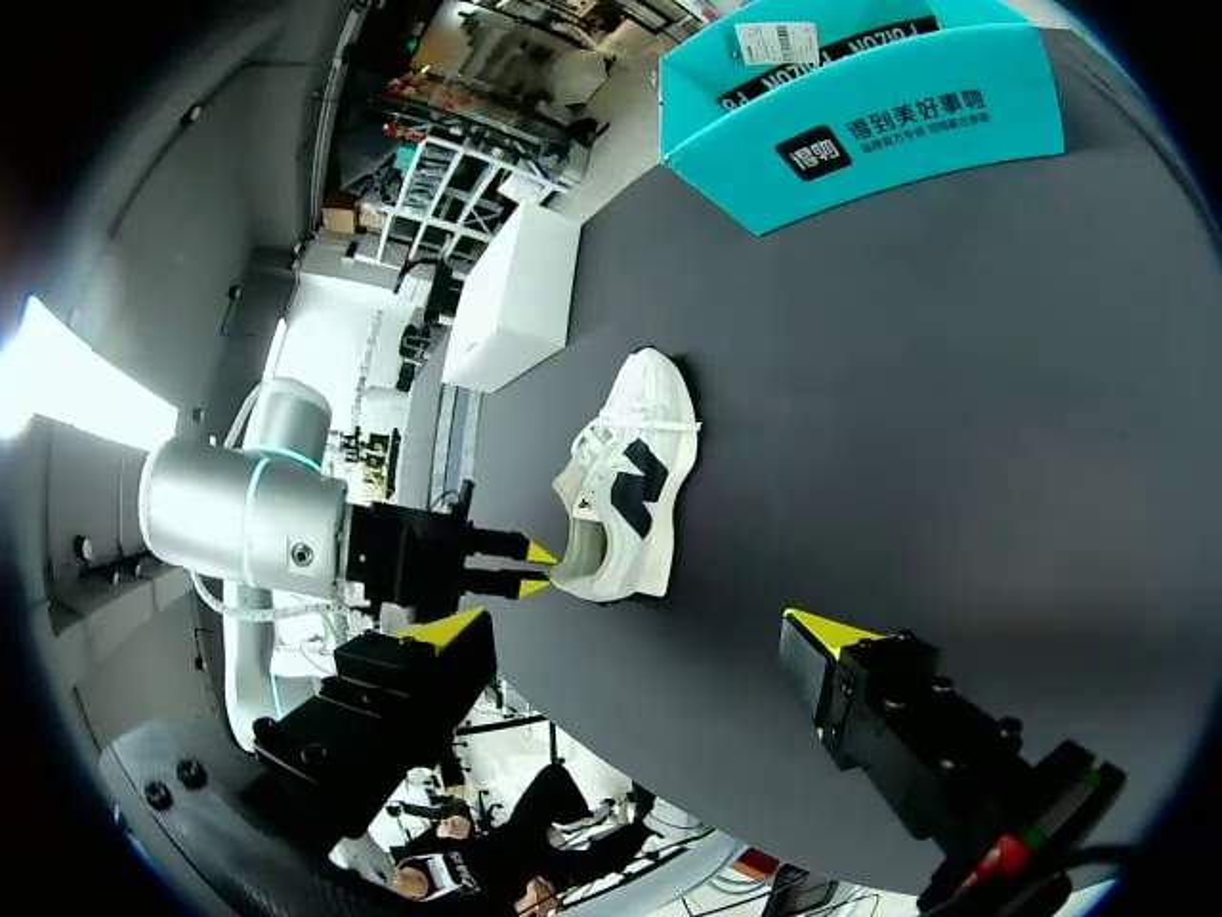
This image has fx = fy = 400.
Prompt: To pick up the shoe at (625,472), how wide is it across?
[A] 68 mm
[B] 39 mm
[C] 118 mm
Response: [C] 118 mm

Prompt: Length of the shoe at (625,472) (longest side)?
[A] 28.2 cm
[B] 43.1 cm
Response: [A] 28.2 cm

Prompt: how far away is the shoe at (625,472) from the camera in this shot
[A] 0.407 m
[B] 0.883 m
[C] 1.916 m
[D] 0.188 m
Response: [A] 0.407 m

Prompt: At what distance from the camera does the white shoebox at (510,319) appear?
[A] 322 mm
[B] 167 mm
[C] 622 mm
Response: [C] 622 mm

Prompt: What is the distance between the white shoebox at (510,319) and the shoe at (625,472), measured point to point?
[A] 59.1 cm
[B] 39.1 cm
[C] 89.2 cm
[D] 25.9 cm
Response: [B] 39.1 cm

